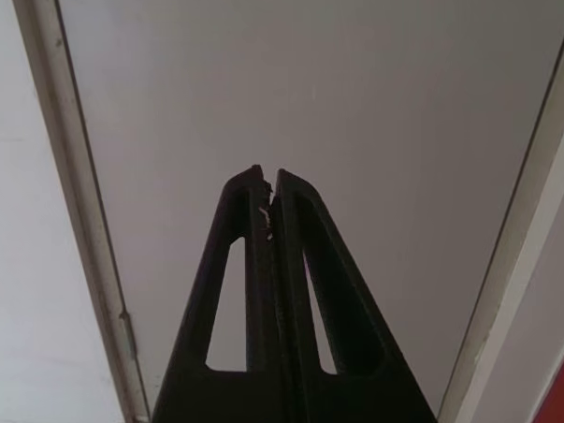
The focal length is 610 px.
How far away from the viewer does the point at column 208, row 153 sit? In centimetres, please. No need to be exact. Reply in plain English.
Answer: The point at column 208, row 153 sits 71 cm from the camera.
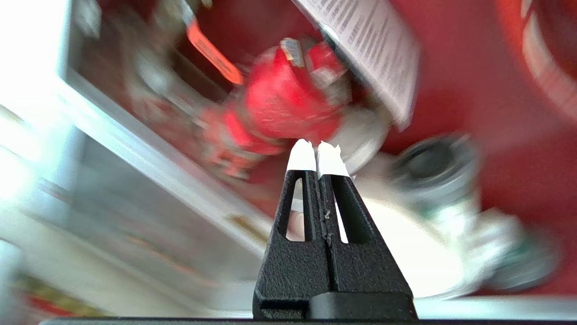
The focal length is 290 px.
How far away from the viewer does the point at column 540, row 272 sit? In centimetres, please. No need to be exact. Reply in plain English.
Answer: The point at column 540, row 272 sits 44 cm from the camera.
